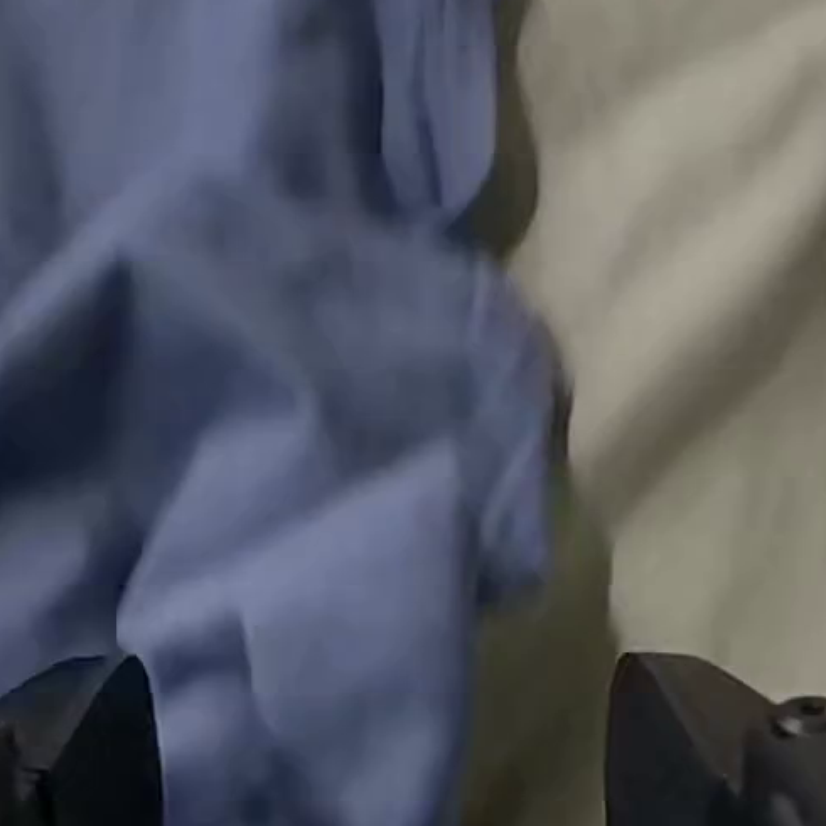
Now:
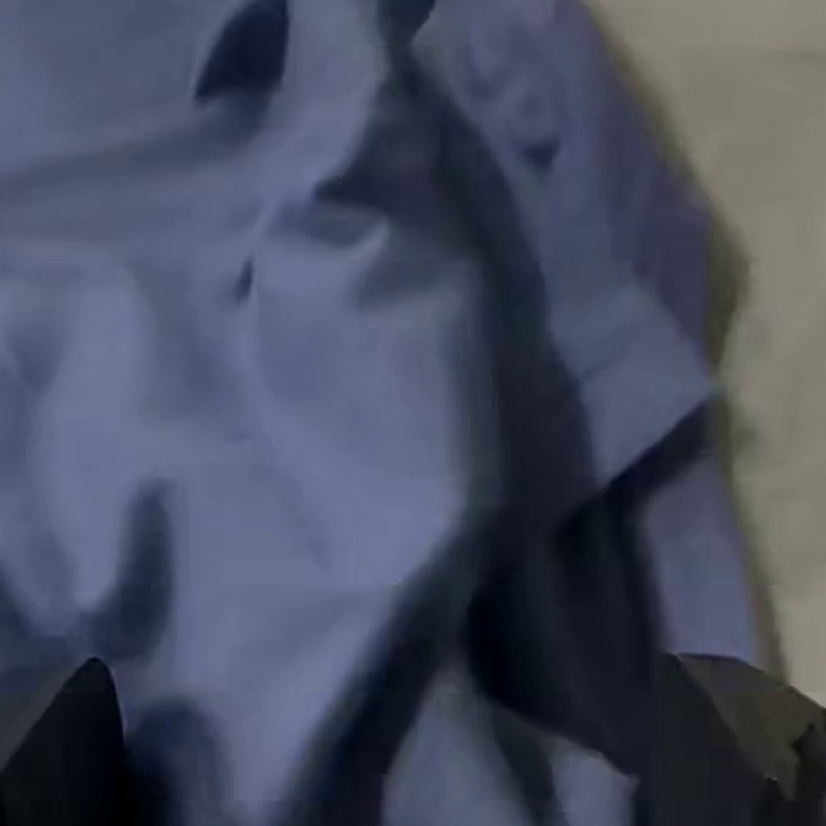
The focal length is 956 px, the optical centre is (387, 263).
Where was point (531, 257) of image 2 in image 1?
out of view
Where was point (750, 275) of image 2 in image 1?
out of view
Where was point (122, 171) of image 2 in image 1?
out of view
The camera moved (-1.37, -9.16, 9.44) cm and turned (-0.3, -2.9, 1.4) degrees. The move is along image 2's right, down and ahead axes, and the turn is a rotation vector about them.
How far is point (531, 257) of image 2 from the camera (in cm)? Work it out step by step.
In image 1: out of view, so can't triangulate
Estimated depth ≈ 18.3 cm
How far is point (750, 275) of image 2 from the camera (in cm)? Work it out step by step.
In image 1: out of view, so can't triangulate
Estimated depth ≈ 19.0 cm
